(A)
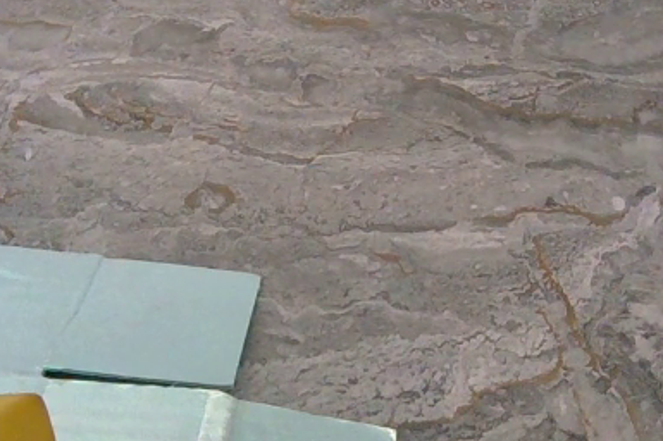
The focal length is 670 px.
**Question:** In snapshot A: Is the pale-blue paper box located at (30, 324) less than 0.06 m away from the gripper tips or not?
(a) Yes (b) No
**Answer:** (b)

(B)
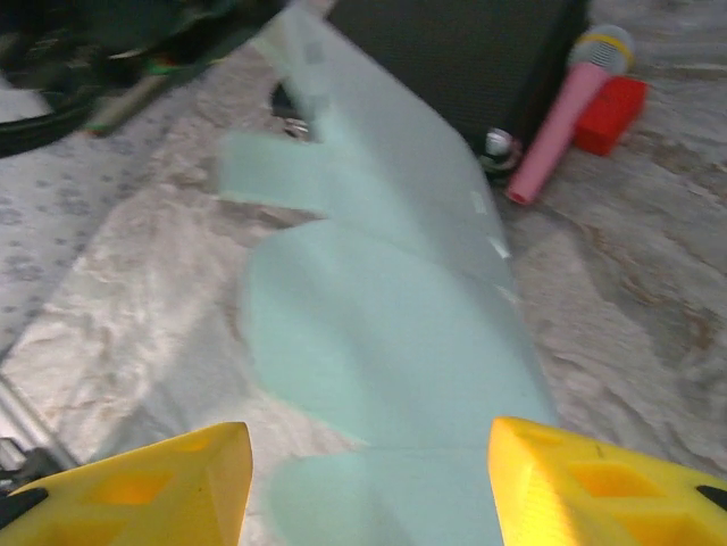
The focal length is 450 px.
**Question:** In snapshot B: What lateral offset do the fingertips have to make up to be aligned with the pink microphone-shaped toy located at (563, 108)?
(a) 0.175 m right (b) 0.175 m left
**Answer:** (a)

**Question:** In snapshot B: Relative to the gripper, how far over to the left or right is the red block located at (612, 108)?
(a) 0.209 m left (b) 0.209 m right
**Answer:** (b)

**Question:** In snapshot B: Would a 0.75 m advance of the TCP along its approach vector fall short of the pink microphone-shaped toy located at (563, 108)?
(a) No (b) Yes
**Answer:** (a)

